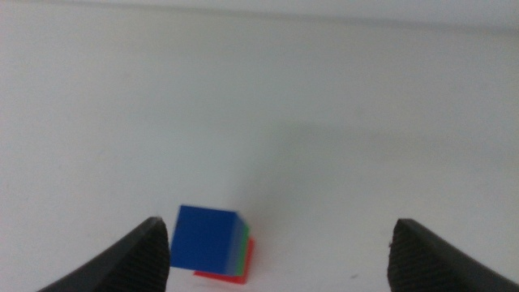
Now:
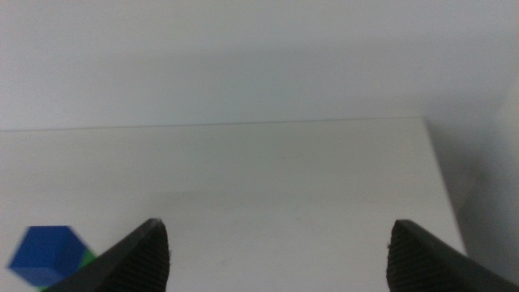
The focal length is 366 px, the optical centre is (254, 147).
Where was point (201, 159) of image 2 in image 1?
[332, 80]
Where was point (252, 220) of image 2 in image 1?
[411, 176]
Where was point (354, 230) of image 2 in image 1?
out of view
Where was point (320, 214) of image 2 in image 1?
[503, 178]
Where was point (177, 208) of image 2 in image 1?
[308, 148]
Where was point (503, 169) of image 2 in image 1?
out of view
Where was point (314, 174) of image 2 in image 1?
[491, 119]
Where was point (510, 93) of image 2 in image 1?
out of view
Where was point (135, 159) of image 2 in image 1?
[242, 71]
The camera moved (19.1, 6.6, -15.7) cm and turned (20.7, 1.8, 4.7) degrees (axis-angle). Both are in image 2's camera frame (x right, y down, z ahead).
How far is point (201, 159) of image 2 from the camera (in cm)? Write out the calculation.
Same point in image 1: (332, 80)
Lens distortion: small
Without the rotation = (332, 80) rotated by (-20.7, -1.8, -4.7) degrees = (319, 208)
Shift in x = 319 - 201 = 118 px
Pixels from centre = 319 - 254 = 65 px
Depth = (focal length × move right - pixels from centre × move ahead) / shift = (366 × 19.1 - 65 × (-15.7)) / 118 = (6990.6 - (-1020.5)) / 118 = 8011.1 / 118 = 67.9 cm
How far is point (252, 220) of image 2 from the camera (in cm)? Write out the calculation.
Same point in image 1: (411, 176)
Lens distortion: small
Without the rotation = (411, 176) rotated by (-20.7, -1.8, -4.7) degrees = (419, 303)
Shift in x = 419 - 252 = 167 px
Pixels from centre = 419 - 254 = 165 px
Depth = (focal length × move right - pixels from centre × move ahead) / shift = (366 × 19.1 - 165 × (-15.7)) / 167 = (6990.6 - (-2590.5)) / 167 = 9581.1 / 167 = 57.4 cm
